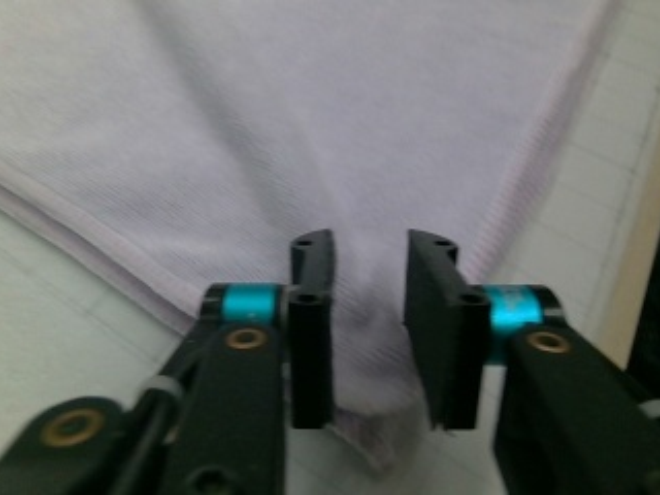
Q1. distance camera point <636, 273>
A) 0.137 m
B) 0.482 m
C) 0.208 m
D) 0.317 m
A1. A)

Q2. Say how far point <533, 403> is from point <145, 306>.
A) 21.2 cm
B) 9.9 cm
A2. B)

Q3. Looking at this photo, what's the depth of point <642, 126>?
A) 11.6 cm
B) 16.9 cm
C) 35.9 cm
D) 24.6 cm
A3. B)

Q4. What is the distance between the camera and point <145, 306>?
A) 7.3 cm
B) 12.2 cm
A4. B)

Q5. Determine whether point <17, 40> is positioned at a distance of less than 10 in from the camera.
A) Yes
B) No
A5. A)

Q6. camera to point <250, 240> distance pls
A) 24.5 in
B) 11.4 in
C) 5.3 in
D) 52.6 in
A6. C)

